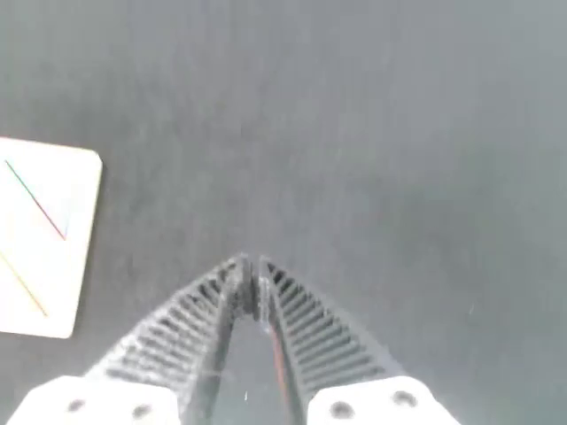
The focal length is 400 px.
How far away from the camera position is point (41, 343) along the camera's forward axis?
0.878ft

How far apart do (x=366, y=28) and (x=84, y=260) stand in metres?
0.273

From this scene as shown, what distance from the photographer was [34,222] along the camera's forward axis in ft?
0.895

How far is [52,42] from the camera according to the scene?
0.949 feet

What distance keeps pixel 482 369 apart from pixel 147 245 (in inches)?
10.47

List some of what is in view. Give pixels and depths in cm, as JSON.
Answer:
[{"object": "tray", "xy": [53, 169], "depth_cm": 27.8}]

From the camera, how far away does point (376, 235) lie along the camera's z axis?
1.007 ft

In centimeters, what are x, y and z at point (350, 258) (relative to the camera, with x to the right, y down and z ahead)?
(5.4, 3.9, 30.2)

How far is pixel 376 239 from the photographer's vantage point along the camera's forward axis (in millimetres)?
306

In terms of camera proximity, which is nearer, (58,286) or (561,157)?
(58,286)

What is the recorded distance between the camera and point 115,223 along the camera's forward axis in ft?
0.926

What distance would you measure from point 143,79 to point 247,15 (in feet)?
0.307

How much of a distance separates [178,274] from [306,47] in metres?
0.197

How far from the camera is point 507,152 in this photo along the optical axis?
328mm

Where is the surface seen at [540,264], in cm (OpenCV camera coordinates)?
(20.9, 4.6, 32.2)

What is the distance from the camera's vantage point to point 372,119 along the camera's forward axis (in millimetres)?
316

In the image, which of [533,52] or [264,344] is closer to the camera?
[264,344]
